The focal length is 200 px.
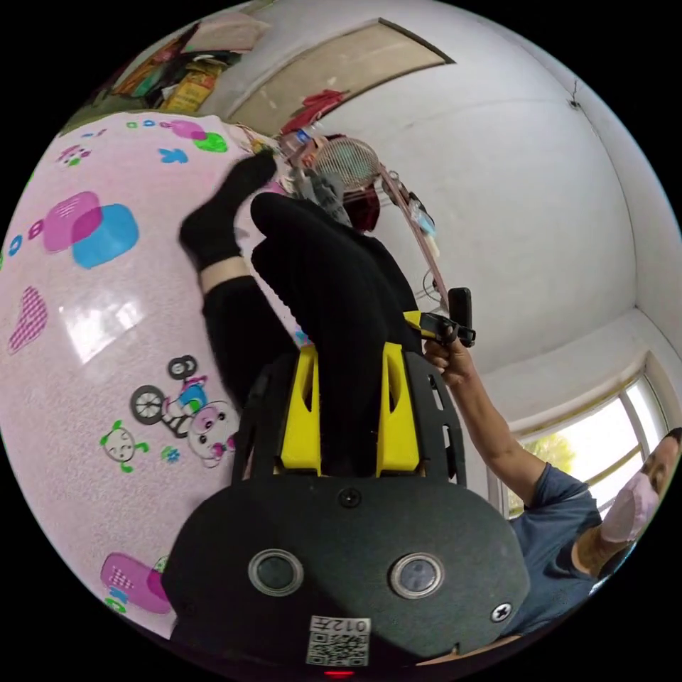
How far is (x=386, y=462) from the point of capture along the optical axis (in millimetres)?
61

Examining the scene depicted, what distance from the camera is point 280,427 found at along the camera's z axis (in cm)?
7.2

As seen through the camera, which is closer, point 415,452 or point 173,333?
point 415,452

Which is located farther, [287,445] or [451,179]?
[451,179]

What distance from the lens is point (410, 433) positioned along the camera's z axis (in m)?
0.07

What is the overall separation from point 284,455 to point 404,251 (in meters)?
1.56

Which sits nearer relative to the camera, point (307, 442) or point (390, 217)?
point (307, 442)

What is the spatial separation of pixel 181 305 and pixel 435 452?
1.449ft

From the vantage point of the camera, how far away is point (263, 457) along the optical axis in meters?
0.06

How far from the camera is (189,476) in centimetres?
22.7

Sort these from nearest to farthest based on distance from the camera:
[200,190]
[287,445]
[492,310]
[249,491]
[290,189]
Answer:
[249,491] < [287,445] < [200,190] < [290,189] < [492,310]

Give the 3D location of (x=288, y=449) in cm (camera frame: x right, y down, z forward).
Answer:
(-2.1, 3.8, 6.5)

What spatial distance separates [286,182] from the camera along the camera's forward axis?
733 mm

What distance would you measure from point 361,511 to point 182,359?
386mm

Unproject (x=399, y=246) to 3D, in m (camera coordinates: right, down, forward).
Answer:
(0.405, -0.728, 1.348)

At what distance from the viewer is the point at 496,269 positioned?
123.1 cm

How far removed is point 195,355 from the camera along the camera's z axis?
313 mm

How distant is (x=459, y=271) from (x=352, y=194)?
1039mm

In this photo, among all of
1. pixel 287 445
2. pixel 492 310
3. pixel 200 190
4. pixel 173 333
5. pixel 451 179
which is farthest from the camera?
pixel 492 310

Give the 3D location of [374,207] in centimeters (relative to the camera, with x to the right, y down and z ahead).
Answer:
(17.5, -82.5, 103.2)

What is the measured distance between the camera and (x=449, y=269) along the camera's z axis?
134.1 cm

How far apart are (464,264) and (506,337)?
86.1cm

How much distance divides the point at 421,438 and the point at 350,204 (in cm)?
117.2
